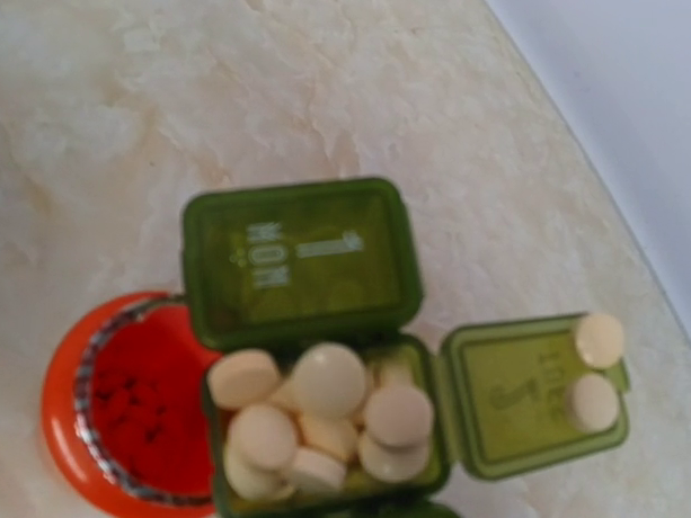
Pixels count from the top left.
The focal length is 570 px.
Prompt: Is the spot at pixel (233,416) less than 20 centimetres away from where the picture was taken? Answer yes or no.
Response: Yes.

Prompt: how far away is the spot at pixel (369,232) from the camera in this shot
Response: Estimated at 10.0 centimetres.

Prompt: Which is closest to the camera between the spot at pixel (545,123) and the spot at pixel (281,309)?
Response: The spot at pixel (281,309), I think.

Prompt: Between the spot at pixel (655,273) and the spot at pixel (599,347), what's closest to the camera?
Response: It looks like the spot at pixel (599,347) is nearer.

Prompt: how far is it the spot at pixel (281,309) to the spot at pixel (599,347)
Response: About 6.3 centimetres.

